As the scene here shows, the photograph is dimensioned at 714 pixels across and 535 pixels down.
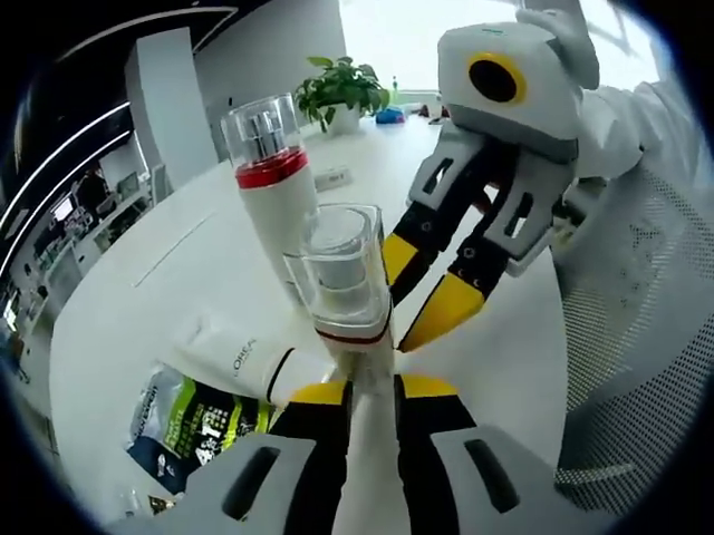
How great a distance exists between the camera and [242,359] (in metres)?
0.141

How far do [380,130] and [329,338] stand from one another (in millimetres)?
890

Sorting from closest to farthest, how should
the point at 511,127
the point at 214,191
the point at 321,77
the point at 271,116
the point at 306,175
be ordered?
the point at 511,127, the point at 271,116, the point at 306,175, the point at 214,191, the point at 321,77

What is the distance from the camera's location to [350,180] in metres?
0.415

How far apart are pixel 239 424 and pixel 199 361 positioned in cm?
7.2

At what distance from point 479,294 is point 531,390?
0.106 metres

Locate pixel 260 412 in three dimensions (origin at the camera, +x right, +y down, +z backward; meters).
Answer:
(-0.072, 0.102, -0.135)

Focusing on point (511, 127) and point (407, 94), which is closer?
point (511, 127)

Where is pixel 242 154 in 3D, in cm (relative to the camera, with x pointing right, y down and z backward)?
(-6.7, -6.4, -11.0)

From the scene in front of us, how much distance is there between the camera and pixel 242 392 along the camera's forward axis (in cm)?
13.7

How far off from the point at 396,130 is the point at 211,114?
343.2cm

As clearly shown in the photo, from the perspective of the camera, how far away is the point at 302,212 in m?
0.135

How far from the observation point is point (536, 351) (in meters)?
0.141

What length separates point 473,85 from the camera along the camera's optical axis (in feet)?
0.251

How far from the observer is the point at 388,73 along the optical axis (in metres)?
1.702

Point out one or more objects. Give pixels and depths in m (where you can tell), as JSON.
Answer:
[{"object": "potted plant", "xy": [341, 90], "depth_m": 0.659}, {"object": "green-and-dark sachet", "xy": [183, 428]}, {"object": "small pump bottle", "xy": [341, 292], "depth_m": 0.066}, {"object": "white tube", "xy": [228, 359], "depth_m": 0.144}, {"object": "white table", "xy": [156, 279]}, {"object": "taller white bottle", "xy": [275, 195], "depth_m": 0.121}]

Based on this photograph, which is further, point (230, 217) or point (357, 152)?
point (357, 152)

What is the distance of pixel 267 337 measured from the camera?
7.33 inches
